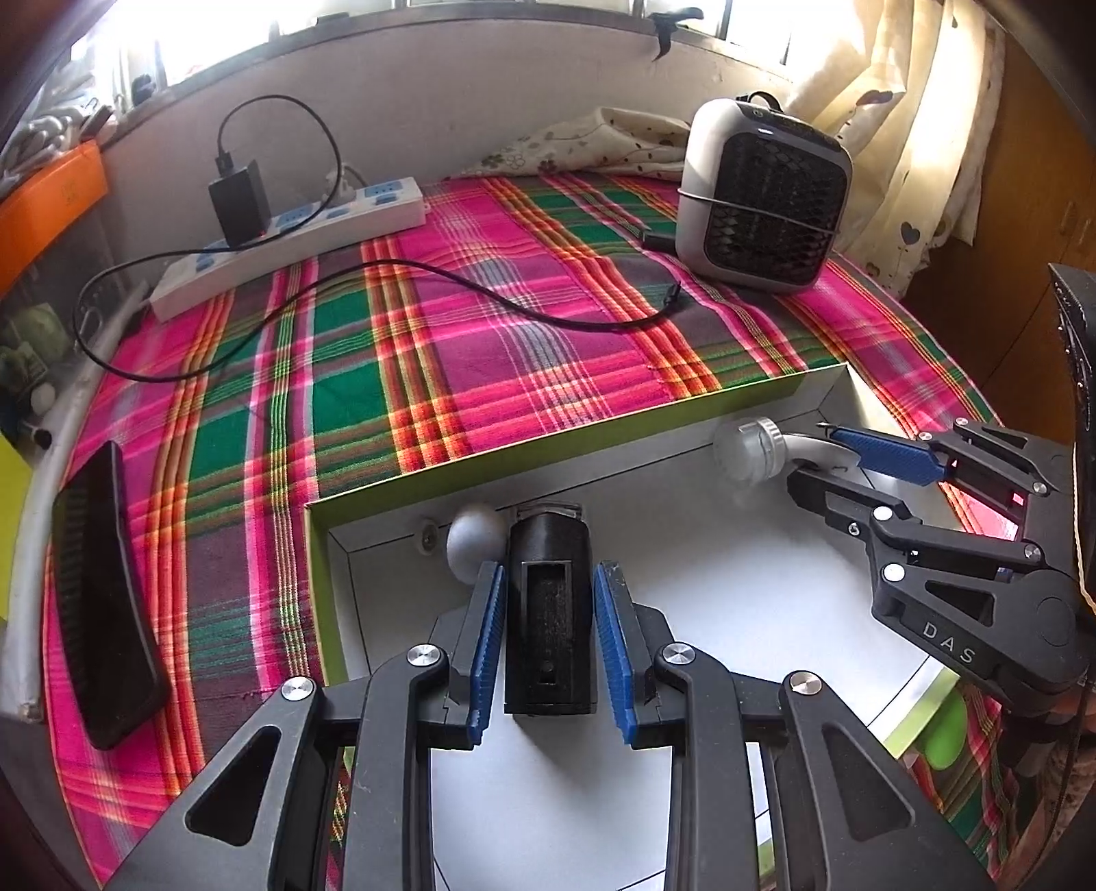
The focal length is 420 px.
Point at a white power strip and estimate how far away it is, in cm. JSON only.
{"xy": [288, 240], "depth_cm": 24.5}
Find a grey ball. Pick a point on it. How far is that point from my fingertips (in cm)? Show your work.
Where the fingertips would meet: at (546, 576), depth ≈ 13.1 cm
Grey ball: at (477, 539), depth ≈ 12.1 cm
Forward = object depth - fingertip depth = 12.1 - 13.1 = -1.0 cm
Right of the fingertips ≈ -2.0 cm
Down from the fingertips ≈ -1.4 cm
Straight-line distance = sqrt(forward^2 + right^2 + down^2) = sqrt((-1.0)^2 + (-2.0)^2 + (-1.4)^2) = 2.6 cm
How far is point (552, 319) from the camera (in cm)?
21.3
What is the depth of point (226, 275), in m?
0.236
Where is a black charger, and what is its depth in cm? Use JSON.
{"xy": [240, 199], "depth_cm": 21.1}
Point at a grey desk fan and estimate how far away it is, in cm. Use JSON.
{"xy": [761, 199], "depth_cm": 19.9}
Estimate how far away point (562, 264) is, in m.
0.254
